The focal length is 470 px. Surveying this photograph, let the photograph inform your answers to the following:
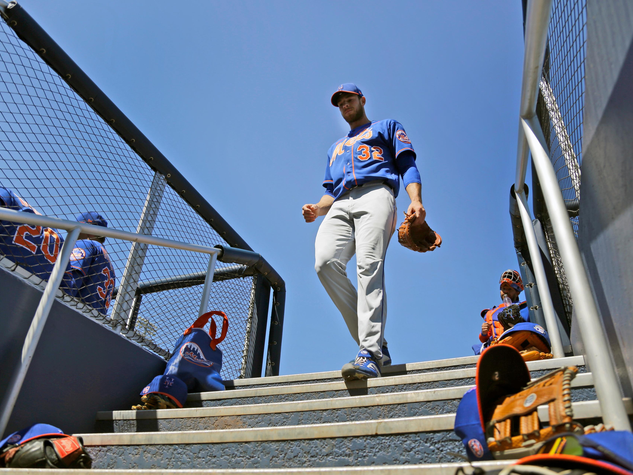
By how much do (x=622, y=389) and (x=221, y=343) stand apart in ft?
8.73

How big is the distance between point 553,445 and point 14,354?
2.03m

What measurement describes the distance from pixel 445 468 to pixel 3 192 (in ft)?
7.81

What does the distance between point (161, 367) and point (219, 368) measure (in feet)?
1.27

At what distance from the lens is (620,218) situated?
3.94ft

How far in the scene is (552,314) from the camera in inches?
91.6

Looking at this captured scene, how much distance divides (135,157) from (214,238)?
100cm

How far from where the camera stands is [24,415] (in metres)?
1.94

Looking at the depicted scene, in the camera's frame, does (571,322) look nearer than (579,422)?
No

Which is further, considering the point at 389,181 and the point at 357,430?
the point at 389,181

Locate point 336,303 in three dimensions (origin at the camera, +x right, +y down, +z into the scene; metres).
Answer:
(0.11, 0.38, 2.70)

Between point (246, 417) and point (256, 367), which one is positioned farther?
point (256, 367)

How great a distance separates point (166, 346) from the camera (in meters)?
3.09

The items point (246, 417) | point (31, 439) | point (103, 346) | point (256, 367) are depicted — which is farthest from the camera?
point (256, 367)

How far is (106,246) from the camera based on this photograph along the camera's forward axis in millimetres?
2778

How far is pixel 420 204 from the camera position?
2558 millimetres

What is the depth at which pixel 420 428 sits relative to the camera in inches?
55.2

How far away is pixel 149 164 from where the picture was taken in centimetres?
336

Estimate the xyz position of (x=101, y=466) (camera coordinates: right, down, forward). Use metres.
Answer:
(-0.80, 0.86, 1.75)

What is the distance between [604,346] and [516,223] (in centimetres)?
197

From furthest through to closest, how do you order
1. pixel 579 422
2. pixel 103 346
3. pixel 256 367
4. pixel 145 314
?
pixel 256 367
pixel 145 314
pixel 103 346
pixel 579 422

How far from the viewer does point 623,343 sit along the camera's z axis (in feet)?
4.16

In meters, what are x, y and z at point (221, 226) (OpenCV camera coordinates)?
(-0.83, -0.09, 4.07)
